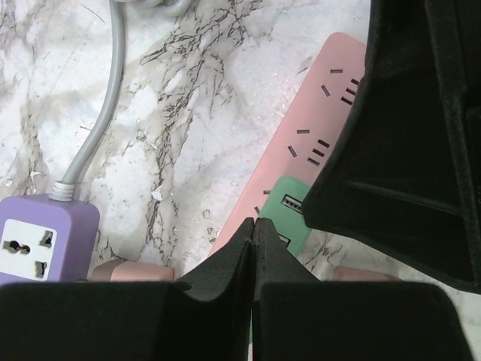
Q: To separate the purple power strip at x=22, y=255 from the gripper, is it good advice to move the purple power strip at x=22, y=255 toward the camera image's right?
A: No
Q: If y grows downward from the top of the photo, does the purple power strip at x=22, y=255 have a bigger y than the pink power strip at x=301, y=144?
A: Yes
Q: Relative to the purple power strip at x=22, y=255, is a rightward gripper move in the camera view a move away from or toward it?
A: Away from
